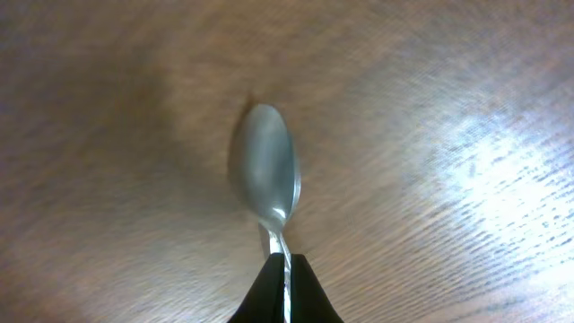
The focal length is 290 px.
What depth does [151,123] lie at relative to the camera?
0.104 m

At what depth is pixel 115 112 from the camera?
103 millimetres

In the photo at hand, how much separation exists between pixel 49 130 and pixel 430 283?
16.8cm

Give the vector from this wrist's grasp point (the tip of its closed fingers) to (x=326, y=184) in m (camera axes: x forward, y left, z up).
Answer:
(0.018, -0.017, 0.026)

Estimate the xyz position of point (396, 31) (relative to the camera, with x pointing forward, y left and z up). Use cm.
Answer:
(9.4, -3.7, 4.2)

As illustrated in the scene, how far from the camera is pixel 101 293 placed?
0.436 ft

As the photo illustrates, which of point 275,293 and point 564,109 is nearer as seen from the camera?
point 275,293

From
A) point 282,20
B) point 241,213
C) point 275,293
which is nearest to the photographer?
point 275,293

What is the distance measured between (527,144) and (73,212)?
180mm

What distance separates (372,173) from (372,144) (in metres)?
0.012

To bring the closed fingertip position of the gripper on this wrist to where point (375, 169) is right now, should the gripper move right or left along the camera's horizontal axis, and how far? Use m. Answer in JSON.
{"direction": "right", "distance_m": 0.035}

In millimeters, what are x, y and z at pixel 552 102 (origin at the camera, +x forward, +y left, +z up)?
(102, -95, 21)

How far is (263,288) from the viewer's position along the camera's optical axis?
6.9 cm

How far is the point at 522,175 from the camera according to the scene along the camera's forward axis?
0.112 metres

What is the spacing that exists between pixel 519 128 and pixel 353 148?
0.061 metres

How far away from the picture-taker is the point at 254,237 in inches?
4.79

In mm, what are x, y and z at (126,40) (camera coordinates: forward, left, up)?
(95, 52, 39)

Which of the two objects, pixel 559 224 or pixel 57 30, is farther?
pixel 559 224

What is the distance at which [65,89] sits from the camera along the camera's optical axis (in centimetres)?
10.0

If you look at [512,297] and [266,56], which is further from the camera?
[512,297]

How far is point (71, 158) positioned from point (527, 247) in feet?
0.624

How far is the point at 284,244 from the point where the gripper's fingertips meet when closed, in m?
0.028

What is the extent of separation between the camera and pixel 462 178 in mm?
113

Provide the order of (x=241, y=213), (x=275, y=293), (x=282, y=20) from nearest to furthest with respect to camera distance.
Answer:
(x=275, y=293)
(x=282, y=20)
(x=241, y=213)

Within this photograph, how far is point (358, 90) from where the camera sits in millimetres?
101

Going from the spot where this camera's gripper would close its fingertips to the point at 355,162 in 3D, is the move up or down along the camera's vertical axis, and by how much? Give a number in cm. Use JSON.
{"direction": "up", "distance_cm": 3.4}

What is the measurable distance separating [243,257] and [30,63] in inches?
4.12
